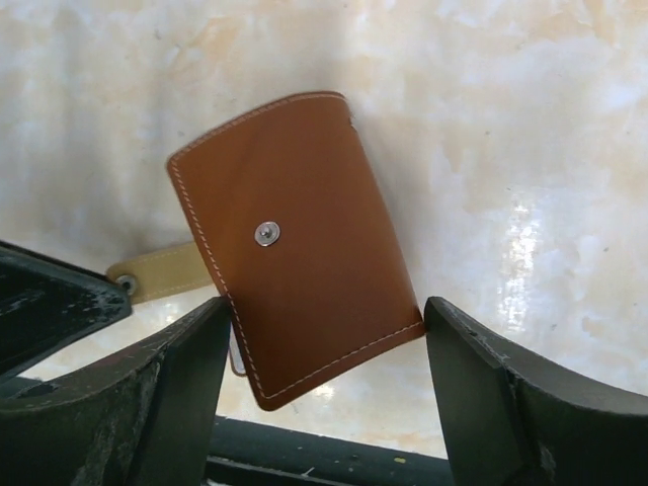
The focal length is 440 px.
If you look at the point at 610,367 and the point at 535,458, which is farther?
the point at 610,367

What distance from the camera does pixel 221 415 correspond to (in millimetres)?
216

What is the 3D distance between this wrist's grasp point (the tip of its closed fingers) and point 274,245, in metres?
0.028

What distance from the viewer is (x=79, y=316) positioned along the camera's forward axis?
6.97 inches

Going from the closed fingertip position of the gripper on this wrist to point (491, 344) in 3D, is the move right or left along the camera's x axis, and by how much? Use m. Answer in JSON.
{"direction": "right", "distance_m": 0.037}

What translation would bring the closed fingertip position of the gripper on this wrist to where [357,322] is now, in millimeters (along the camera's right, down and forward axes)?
(10, 5, -3)

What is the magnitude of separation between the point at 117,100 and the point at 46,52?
4.3cm

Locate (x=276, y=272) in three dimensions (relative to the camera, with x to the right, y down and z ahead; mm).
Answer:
(-16, 10, 152)

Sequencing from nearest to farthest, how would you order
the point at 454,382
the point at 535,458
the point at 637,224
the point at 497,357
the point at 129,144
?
the point at 535,458, the point at 497,357, the point at 454,382, the point at 637,224, the point at 129,144

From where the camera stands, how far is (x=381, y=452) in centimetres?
20.8

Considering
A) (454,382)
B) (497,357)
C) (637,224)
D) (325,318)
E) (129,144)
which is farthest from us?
(129,144)

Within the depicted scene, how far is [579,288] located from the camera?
0.183m

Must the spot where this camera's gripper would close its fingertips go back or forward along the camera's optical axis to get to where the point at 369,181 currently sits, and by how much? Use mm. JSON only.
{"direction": "forward", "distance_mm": 18}

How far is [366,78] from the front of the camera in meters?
0.190

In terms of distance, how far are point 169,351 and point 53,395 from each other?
26 millimetres

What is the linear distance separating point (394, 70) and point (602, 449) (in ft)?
0.553

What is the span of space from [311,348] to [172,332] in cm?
5.0

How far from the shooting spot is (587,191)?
0.587ft

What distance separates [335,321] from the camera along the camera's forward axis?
0.146 metres

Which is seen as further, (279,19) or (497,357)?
(279,19)

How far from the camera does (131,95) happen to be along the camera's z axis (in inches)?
8.19

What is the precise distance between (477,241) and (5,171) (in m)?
0.231

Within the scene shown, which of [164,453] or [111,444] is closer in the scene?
[111,444]

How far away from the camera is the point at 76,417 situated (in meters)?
0.061

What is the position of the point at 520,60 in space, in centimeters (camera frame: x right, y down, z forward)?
(8.2, -7.6, 17.9)

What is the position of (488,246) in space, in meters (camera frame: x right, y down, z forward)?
(0.072, 0.002, 0.188)
